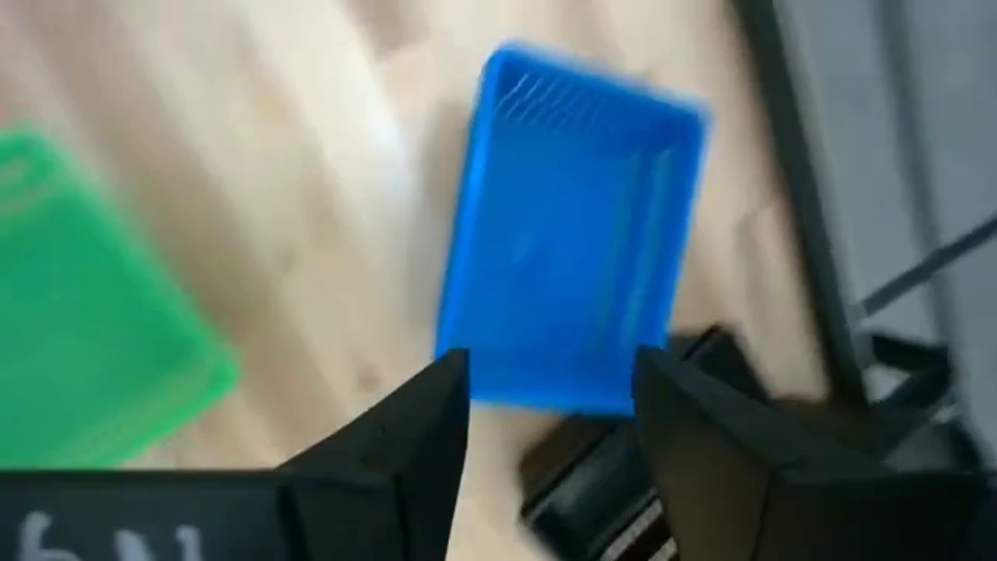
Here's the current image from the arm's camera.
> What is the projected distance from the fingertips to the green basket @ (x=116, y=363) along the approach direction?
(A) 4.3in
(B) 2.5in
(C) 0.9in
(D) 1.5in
(A) 4.3in
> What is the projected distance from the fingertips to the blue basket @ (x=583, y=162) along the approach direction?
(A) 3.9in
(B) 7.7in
(B) 7.7in
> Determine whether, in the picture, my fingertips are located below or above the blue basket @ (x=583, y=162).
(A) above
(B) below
(B) below
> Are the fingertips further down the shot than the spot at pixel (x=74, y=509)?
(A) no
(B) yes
(A) no
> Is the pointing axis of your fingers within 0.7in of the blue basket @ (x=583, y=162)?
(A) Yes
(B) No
(B) No
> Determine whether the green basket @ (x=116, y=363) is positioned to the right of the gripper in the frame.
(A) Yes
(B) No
(B) No
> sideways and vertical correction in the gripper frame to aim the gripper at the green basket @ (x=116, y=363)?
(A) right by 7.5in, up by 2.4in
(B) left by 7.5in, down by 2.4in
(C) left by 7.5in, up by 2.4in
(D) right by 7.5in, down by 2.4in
(B) left by 7.5in, down by 2.4in
